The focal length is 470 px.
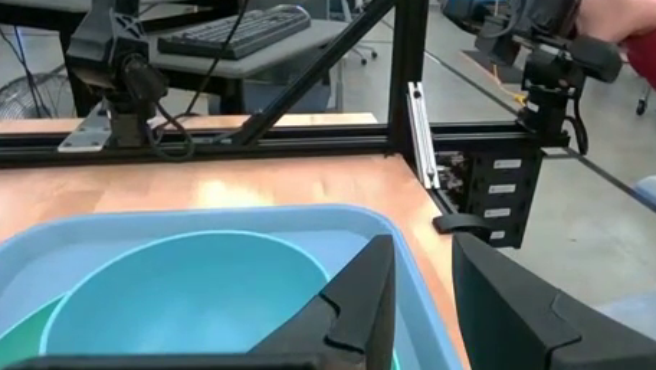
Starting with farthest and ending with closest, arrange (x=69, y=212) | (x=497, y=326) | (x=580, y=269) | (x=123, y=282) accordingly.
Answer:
(x=580, y=269) → (x=69, y=212) → (x=123, y=282) → (x=497, y=326)

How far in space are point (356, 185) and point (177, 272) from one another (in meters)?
0.303

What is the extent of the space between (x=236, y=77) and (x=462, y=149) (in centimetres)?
41.0

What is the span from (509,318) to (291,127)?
0.648 metres

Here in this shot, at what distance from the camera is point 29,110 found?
1.735 metres

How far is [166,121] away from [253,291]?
41.9 centimetres

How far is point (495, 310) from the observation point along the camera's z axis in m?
0.074

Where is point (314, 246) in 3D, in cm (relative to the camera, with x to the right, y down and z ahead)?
(-1.2, 6.0, 46.0)

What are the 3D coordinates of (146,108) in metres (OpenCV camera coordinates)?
(-0.228, -0.097, 0.611)

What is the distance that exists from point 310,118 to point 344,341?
73.1 cm

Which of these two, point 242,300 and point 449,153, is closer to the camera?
point 242,300

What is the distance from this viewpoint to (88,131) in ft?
2.147

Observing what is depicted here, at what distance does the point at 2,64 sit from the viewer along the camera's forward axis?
4.155 m

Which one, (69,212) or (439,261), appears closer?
(439,261)

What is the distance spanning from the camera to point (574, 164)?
2.617 m

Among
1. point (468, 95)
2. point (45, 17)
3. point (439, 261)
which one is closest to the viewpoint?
point (439, 261)

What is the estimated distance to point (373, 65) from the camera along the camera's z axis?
3856 mm

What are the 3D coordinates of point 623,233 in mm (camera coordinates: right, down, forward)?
(1329, 222, 1974)

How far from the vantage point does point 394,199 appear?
55.6 centimetres

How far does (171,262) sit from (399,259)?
19.4cm

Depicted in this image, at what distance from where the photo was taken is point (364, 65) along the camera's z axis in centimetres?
385.2

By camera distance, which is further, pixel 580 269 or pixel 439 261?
pixel 580 269

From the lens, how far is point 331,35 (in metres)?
1.176
